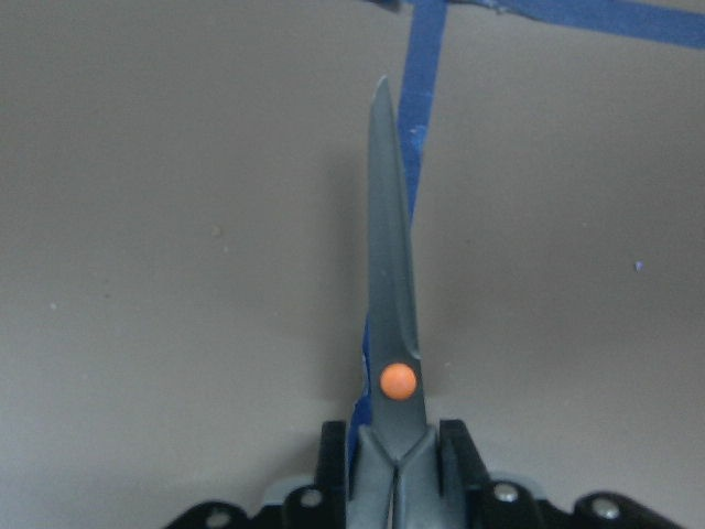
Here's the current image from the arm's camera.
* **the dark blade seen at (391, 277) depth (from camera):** 14 cm
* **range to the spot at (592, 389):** 18 cm
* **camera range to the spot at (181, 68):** 16 cm
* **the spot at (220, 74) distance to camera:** 16 cm
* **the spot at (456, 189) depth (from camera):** 16 cm
